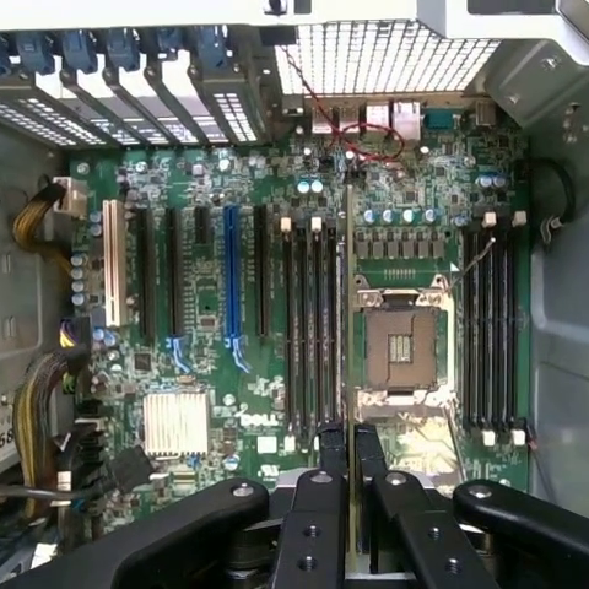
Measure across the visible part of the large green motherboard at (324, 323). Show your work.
Real span ≈ 30.4 cm
Opposite edges: (93, 341), (526, 309)
Span in pixels = sqrt((526 - 93)^2 + (341 - 309)^2) = 434 px
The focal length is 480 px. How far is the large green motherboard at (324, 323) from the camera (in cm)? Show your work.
Depth = focal length * real span / span in pixels = 480 * 30.4 / 434 = 33.6 cm
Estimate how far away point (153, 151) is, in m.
0.339
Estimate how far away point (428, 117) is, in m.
0.323
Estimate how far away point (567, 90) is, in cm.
22.8
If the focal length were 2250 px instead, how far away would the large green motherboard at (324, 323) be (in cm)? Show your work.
Depth = focal length * real span / span in pixels = 2250 * 30.4 / 434 = 157.6 cm
